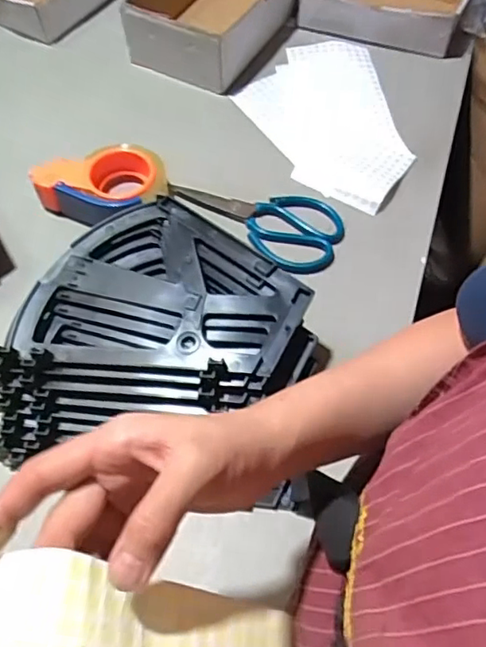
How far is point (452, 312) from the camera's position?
17.22 inches

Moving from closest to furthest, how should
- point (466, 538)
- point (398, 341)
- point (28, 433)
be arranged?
1. point (466, 538)
2. point (398, 341)
3. point (28, 433)

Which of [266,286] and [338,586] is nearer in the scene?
[338,586]

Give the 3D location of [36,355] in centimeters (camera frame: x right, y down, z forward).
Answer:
(-18.5, 2.8, 51.5)

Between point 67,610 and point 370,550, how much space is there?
0.150 m

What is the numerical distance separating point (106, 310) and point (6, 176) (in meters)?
0.314

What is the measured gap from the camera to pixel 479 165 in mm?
923

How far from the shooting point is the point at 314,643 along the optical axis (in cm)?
36.6

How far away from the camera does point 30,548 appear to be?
0.288m

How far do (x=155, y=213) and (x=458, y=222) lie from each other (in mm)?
650

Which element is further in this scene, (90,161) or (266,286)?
(90,161)

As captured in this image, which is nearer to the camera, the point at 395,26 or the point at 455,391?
the point at 455,391

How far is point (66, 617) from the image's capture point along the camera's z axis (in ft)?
0.907

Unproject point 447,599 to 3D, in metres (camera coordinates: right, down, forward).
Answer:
(0.081, 0.109, 0.231)

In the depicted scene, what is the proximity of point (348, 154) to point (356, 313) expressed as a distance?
0.693ft

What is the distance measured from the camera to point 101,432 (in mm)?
299

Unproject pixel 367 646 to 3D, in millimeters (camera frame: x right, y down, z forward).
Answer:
(58, 150, 275)

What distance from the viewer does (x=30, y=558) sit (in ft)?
0.941

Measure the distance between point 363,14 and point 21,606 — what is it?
81.9 cm

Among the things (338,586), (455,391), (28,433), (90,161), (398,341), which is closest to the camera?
(455,391)

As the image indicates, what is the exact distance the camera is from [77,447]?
11.70 inches

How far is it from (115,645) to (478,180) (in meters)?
0.904

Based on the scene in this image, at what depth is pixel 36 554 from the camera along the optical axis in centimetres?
28.7
